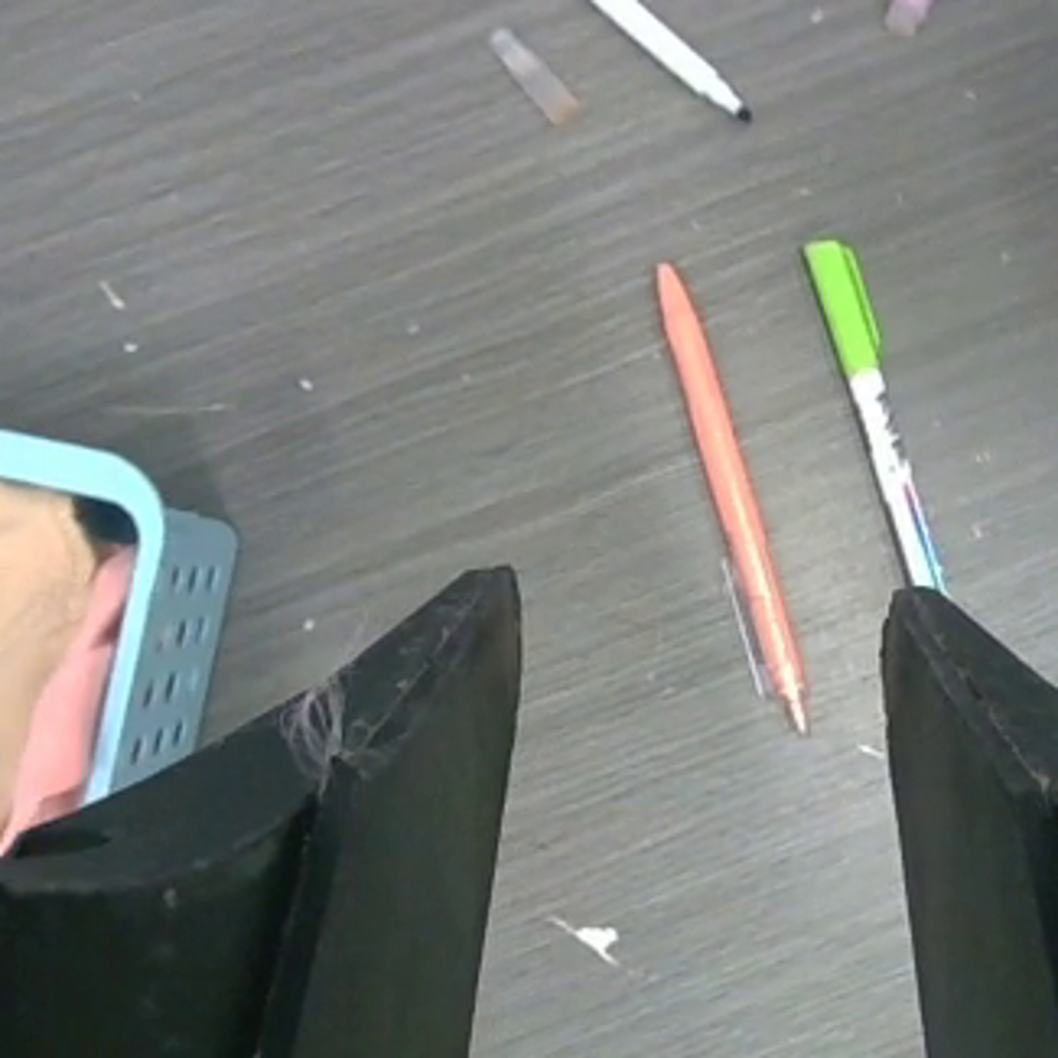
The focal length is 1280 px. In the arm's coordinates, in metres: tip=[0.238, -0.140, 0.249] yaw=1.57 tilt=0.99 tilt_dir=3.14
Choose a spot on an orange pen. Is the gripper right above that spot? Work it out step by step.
Orange pen: at (740, 512)
Spot straight below the gripper: (688, 587)
Error right in the image ≈ 0.015 m
Error up in the image ≈ 0.022 m
Image right, in the arm's axes = (cos(yaw), sin(yaw)) = (cos(1.57), sin(1.57)) = (0.001, 1.000)
Image up, in the arm's axes = (-sin(yaw), cos(yaw)) = (-1.000, 0.001)
Move = error right * image right + error up * image up = 0.015 * (0.001, 1.000) + 0.022 * (-1.000, 0.001) = (-0.022, 0.015) m
Goal = tip + move = (0.238, -0.140) + (-0.022, 0.015) = (0.216, -0.125) m
Length of the move = sqrt((-0.022)^2 + 0.015^2) = 0.027 m
Lined up (within 0.02 m)? 0.027 >= 0.02, so no
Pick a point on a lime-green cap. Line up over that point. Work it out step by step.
Lime-green cap: at (831, 268)
Spot straight below the gripper: (688, 587)
Error right in the image ≈ 0.041 m
Error up in the image ≈ 0.096 m
Image right, in the arm's axes = (cos(yaw), sin(yaw)) = (cos(1.57), sin(1.57)) = (0.001, 1.000)
Image up, in the arm's axes = (-sin(yaw), cos(yaw)) = (-1.000, 0.001)
Move = error right * image right + error up * image up = 0.041 * (0.001, 1.000) + 0.096 * (-1.000, 0.001) = (-0.096, 0.041) m
Goal = tip + move = (0.238, -0.140) + (-0.096, 0.041) = (0.142, -0.099) m
Length of the move = sqrt((-0.096)^2 + 0.041^2) = 0.104 m
Lined up to begin with (within 0.02 m)? 0.104 >= 0.02, so no
